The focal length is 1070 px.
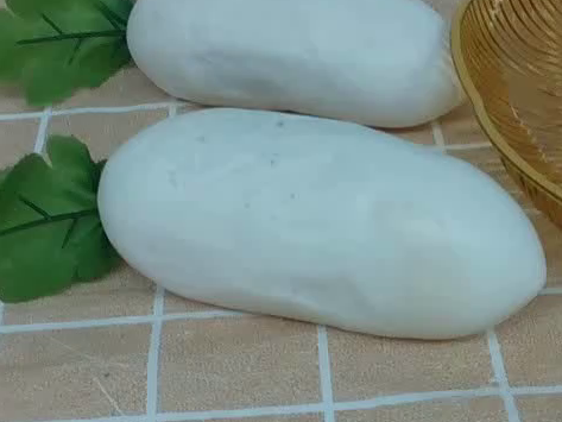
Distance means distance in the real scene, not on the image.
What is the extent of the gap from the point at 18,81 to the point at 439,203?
198mm

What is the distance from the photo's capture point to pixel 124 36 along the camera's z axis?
417 mm

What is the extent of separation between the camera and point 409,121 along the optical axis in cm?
37.5

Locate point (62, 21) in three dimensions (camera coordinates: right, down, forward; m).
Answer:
(-0.081, -0.070, 0.408)

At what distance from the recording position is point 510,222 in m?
0.289

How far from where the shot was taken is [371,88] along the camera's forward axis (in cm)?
36.0

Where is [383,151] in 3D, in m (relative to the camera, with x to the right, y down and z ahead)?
(0.029, -0.017, 0.300)

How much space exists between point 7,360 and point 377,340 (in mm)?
106

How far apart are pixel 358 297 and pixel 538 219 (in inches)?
3.20

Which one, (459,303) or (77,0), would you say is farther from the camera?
(77,0)

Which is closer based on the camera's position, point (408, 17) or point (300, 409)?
point (300, 409)

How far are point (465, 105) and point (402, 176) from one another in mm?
114

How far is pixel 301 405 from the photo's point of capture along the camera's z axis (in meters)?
0.287

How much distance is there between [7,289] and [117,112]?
0.343ft

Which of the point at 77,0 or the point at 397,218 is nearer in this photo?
the point at 397,218

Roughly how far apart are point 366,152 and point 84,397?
0.103 m

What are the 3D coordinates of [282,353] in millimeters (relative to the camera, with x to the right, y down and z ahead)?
(0, 41, 304)

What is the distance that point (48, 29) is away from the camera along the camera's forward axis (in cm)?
40.8

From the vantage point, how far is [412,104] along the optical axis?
14.33 inches

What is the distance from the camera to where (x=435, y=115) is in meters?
0.377

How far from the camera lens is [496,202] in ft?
0.954
